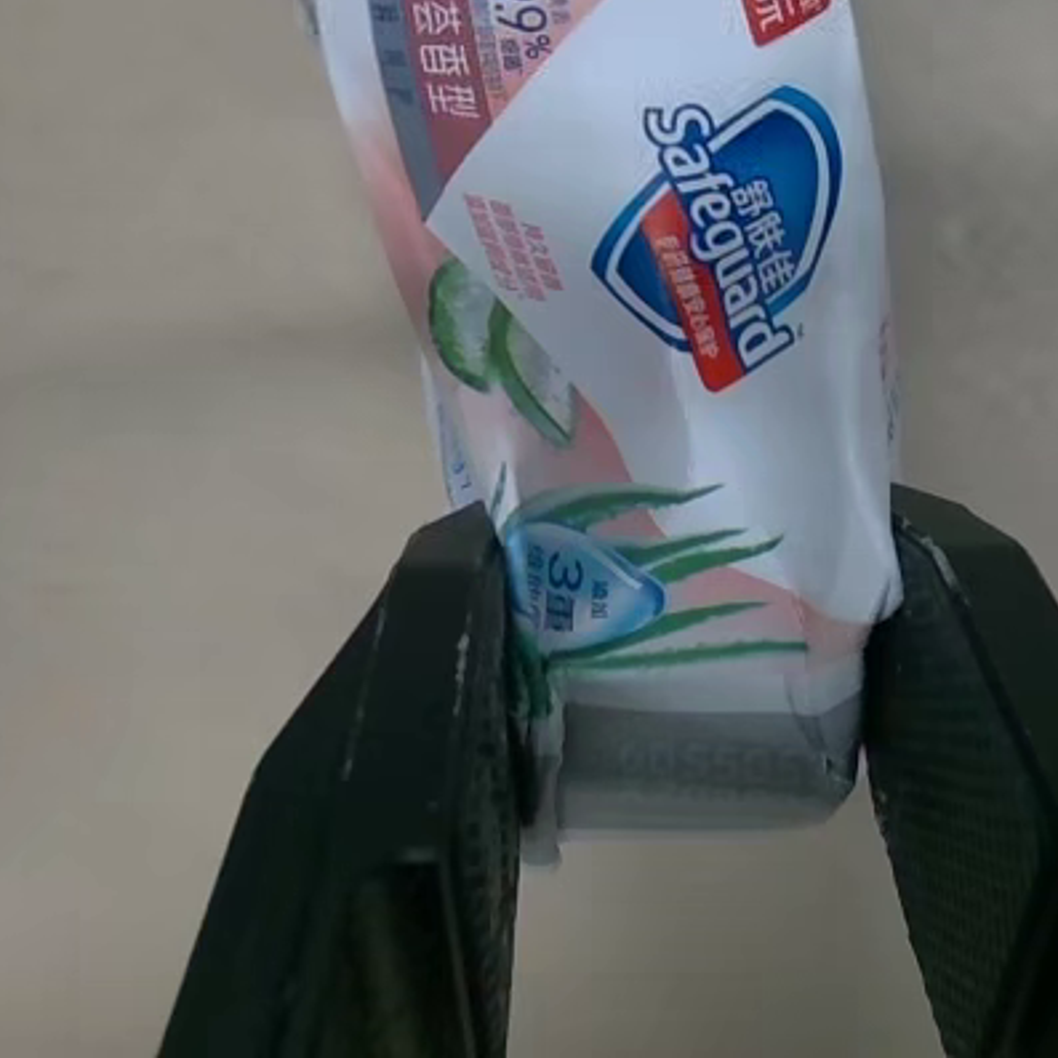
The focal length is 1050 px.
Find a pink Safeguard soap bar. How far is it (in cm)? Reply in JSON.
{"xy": [587, 38], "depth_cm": 10.0}
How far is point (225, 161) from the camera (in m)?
0.15
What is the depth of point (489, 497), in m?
0.09
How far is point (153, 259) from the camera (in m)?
0.15
